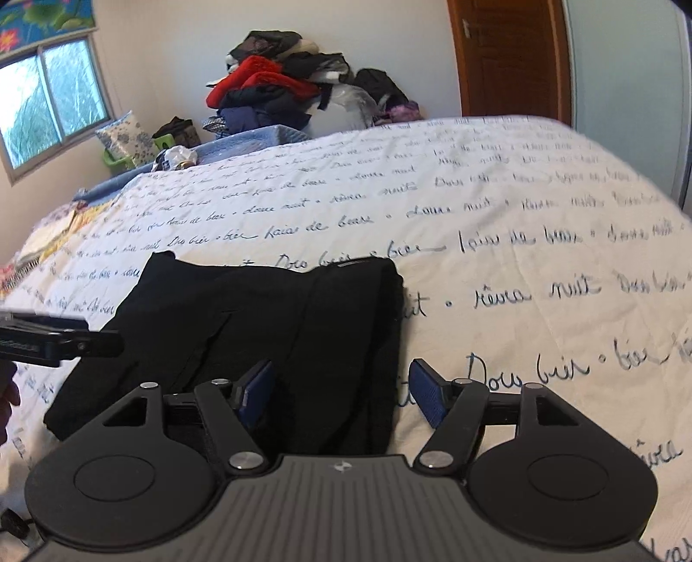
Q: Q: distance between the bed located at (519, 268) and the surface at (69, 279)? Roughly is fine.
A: Close to 65 cm.
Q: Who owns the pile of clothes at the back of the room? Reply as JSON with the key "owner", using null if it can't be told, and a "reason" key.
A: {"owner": null, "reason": "The photo does not show who owns the clothes."}
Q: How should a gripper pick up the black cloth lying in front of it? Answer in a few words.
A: Pinch a fold and lift slowly
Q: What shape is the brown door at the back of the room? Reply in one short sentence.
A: The brown door is rectangular.
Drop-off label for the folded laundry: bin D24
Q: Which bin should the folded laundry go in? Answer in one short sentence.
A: The folded laundry should go in bin D24.
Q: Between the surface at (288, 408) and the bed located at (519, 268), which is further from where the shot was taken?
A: The bed located at (519, 268), by depth.
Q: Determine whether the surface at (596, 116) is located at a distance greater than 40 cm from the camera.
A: yes
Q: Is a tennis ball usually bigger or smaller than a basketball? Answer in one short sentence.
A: A tennis ball is smaller than a basketball.
